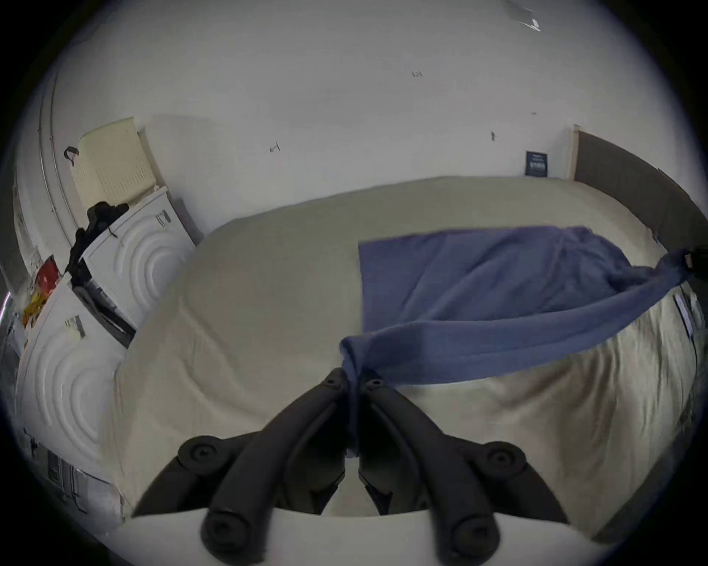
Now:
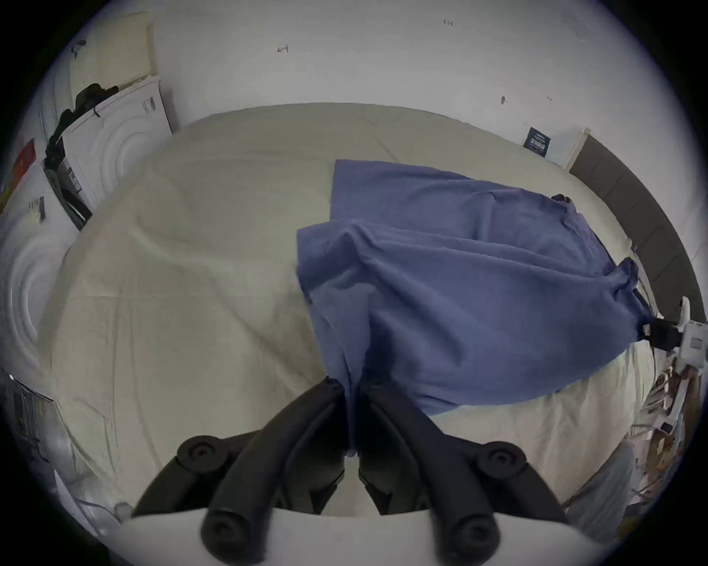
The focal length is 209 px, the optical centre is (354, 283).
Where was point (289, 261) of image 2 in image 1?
hidden
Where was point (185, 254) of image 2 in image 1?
[246, 425]
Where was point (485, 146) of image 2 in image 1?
[491, 207]
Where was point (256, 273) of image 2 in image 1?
hidden
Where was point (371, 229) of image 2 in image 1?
hidden
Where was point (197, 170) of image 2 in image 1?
[227, 319]
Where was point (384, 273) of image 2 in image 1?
hidden
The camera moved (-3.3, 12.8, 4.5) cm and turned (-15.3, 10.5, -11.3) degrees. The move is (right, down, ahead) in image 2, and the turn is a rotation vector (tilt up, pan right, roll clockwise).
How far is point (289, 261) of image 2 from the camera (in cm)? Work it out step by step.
In image 1: hidden, so can't triangulate
Depth ≈ 17.7 cm
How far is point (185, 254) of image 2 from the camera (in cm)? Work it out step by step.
In image 1: (246, 425)
Lens distortion: too large to triangulate
Depth ≈ 17.5 cm
